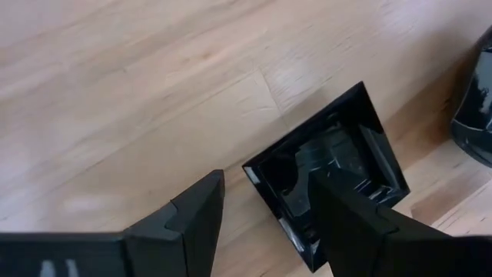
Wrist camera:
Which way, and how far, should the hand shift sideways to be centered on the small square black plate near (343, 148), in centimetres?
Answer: 3.4 centimetres to the right
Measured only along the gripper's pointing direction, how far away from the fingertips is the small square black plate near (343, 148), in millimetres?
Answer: 11 millimetres
